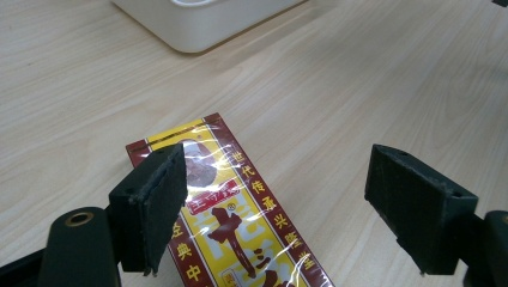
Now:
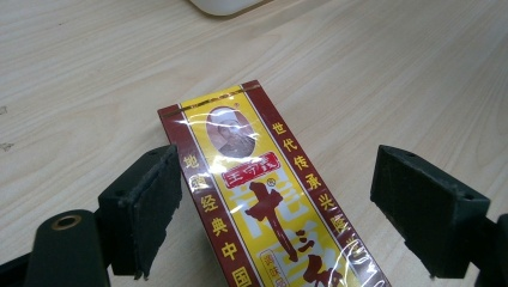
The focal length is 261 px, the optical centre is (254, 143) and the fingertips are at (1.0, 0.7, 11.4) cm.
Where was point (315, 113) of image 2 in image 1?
[274, 138]
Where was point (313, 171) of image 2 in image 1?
[269, 194]
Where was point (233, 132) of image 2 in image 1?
[196, 162]
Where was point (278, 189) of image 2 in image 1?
[238, 212]
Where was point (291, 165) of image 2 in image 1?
[249, 190]
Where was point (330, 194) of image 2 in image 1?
[284, 214]
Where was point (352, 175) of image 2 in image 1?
[308, 193]
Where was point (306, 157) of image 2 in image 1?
[262, 181]
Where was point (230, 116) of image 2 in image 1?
[193, 148]
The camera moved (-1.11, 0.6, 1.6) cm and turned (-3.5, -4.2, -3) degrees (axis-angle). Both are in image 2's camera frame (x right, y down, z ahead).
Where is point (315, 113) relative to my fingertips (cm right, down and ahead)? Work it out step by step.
In image 1: (274, 138)
Lens distortion: small
Without the rotation = (274, 138) rotated by (3.5, 4.2, 3) degrees = (294, 123)
Parallax in x = 294 − 315 = -21 px
Pixels from centre = 294 − 254 = 40 px
Depth = (focal length × move right − pixels from centre × move ahead) / parallax = (261 × (-1.11) − 40 × 1.6) / (-21) = (-289.71 − 64) / (-21) = -353.71 / (-21) = 16.8 cm
Right of the camera = (x − centre x) × depth / focal length = (315 − 254) × 16.8 / 261 = 3.9 cm
Down from the camera = (y − centre y) × depth / focal length = (113 − 143) × 16.8 / 261 = -1.9 cm
Offset = (right, down, depth) − fingertips = (3.9, -1.9, 16.8) − (1.0, 0.7, 11.4) = (2.9, -2.6, 5.4) cm
Between the fingers? no
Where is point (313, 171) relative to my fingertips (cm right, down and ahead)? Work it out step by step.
In image 1: (269, 194)
Lens distortion: small
Without the rotation = (269, 194) rotated by (3.5, 4.2, 3) degrees = (286, 179)
Parallax in x = 286 − 313 = -27 px
Pixels from centre = 286 − 254 = 32 px
Depth = (focal length × move right − pixels from centre × move ahead) / parallax = (261 × (-1.11) − 32 × 1.6) / (-27) = (-289.71 − 51.2) / (-27) = -340.91 / (-27) = 12.6 cm
Right of the camera = (x − centre x) × depth / focal length = (313 − 254) × 12.6 / 261 = 2.8 cm
Down from the camera = (y − centre y) × depth / focal length = (171 − 143) × 12.6 / 261 = 1.4 cm
Offset = (right, down, depth) − fingertips = (2.8, 1.4, 12.6) − (1.0, 0.7, 11.4) = (1.8, 0.7, 1.2) cm
Between the fingers? maybe
